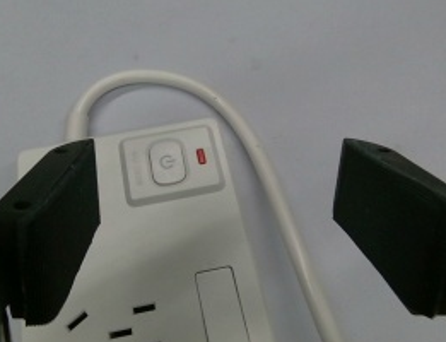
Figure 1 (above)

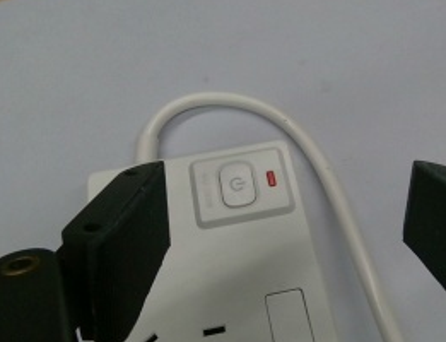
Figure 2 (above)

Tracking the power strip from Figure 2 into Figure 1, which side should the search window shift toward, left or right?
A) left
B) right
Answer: A)
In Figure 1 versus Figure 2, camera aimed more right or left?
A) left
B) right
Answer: B)
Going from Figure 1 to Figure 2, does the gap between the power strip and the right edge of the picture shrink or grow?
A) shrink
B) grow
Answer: A)
